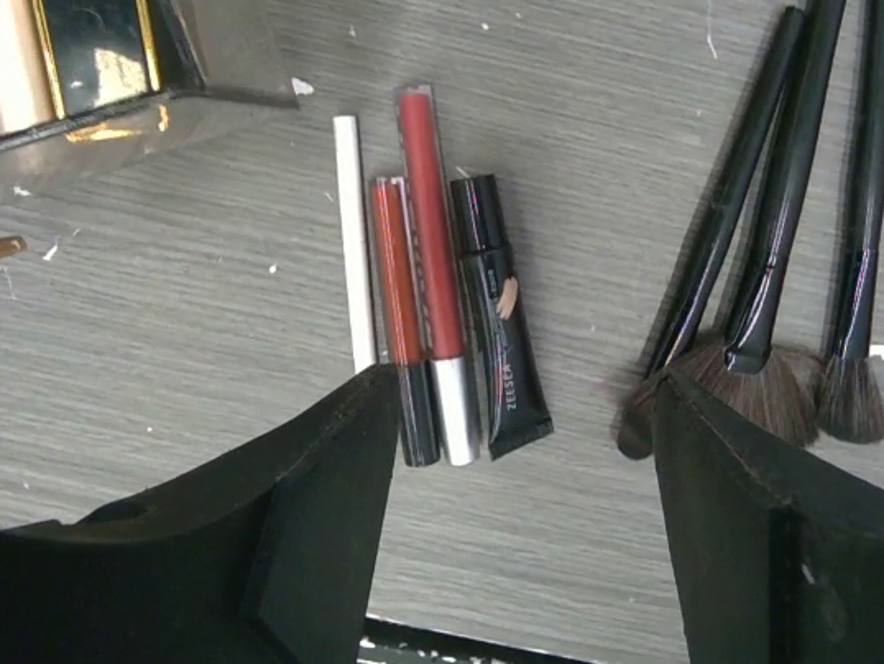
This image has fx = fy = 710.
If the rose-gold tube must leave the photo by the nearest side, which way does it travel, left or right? Left.
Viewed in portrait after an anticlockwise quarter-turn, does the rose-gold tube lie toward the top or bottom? Bottom.
